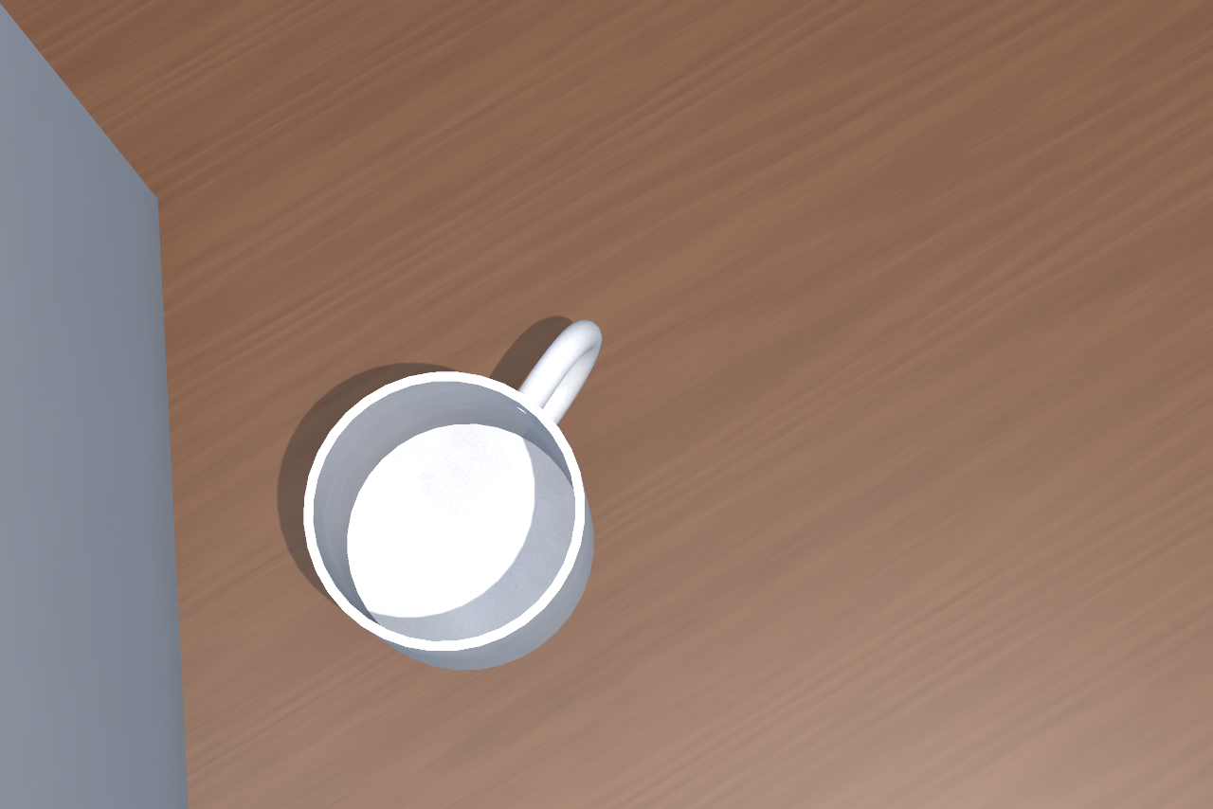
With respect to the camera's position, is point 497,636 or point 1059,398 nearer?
point 497,636

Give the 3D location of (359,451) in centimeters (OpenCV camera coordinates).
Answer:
(-8.1, 1.5, 75.9)

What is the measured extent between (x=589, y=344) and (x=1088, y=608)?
19.4 centimetres

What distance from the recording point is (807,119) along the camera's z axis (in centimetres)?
81.8

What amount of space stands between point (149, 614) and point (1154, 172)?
0.376m

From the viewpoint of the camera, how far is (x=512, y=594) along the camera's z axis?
78.5 cm

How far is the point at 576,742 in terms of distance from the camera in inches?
30.69

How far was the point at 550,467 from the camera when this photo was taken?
2.603ft

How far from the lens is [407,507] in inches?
31.19

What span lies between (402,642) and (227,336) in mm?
156

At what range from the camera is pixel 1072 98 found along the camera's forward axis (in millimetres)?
816

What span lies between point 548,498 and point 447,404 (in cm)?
5.5

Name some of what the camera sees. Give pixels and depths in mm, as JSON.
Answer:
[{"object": "mug", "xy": [458, 511], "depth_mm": 791}]

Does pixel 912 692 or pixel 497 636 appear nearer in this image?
pixel 497 636

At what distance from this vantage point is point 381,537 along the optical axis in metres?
0.790

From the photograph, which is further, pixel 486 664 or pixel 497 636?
pixel 486 664

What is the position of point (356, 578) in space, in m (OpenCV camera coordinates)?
(-0.085, 0.059, 0.788)

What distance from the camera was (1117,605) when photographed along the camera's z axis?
2.568 feet
